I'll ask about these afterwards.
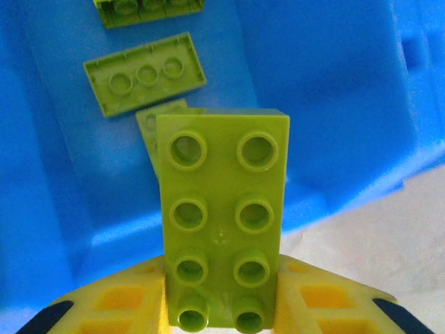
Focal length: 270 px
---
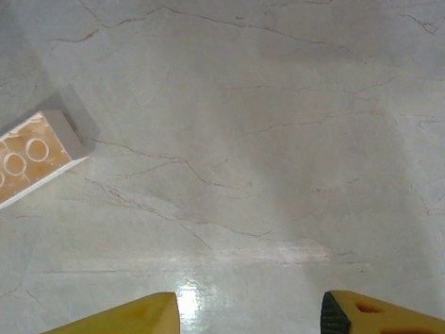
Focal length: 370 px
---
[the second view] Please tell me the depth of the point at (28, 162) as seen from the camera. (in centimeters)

21.1 cm

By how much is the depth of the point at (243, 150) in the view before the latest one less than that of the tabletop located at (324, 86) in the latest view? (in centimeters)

13.5 cm

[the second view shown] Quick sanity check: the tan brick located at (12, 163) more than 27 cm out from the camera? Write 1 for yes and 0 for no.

0

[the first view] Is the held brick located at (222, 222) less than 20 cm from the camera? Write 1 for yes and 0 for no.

1

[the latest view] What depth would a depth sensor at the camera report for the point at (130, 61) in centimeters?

21.4 cm

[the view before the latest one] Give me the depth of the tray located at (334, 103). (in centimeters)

12.0 cm

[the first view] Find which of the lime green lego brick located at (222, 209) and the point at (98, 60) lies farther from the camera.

the point at (98, 60)

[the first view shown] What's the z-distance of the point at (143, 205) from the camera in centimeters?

17.4 cm

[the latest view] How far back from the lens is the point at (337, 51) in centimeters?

19.8 cm

